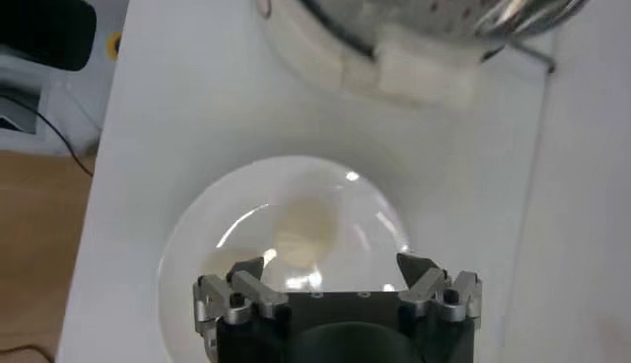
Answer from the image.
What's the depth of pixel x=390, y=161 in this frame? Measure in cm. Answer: Somewhere near 44.1 centimetres.
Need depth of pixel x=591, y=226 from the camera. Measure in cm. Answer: I'd say 41.5 centimetres.
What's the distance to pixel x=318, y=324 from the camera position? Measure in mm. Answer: Roughly 139 millimetres.
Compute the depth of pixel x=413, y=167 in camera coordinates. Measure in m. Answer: I'd say 0.450 metres.
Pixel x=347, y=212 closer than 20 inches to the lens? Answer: yes
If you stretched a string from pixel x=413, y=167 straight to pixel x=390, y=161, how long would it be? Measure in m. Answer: Somewhere around 0.036 metres.
